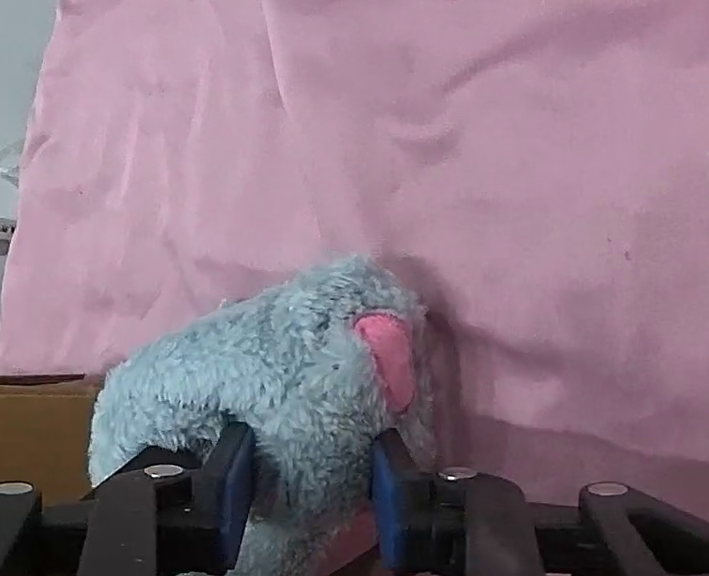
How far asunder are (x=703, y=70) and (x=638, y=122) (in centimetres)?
1.9

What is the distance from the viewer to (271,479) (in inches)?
5.06

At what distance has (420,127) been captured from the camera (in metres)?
0.181

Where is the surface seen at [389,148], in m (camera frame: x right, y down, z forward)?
(0.010, -0.038, 0.187)

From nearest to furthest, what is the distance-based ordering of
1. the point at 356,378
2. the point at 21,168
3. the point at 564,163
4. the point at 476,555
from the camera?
the point at 476,555 → the point at 356,378 → the point at 564,163 → the point at 21,168

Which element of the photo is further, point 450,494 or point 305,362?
point 305,362

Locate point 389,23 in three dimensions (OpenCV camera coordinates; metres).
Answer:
(0.011, -0.075, 0.190)

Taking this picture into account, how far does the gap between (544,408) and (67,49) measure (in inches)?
13.09

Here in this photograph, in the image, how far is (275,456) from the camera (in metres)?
0.128

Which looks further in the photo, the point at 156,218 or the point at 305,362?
the point at 156,218

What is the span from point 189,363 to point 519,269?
7.7 centimetres

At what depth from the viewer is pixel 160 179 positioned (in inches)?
10.84

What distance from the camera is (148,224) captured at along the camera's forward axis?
10.98 inches

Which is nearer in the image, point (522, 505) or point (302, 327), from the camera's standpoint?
point (522, 505)

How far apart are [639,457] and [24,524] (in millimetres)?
115

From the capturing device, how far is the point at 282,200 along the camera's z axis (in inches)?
8.61

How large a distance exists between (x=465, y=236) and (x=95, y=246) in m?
0.206

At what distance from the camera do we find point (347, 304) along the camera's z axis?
14.2 centimetres

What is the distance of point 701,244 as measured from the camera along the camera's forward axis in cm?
12.7

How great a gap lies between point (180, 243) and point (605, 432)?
0.177 metres

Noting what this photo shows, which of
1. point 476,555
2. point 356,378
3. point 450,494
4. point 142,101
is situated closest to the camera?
point 476,555

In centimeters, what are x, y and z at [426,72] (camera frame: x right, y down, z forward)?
(2.0, -5.8, 18.1)

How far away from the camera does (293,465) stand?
128 mm
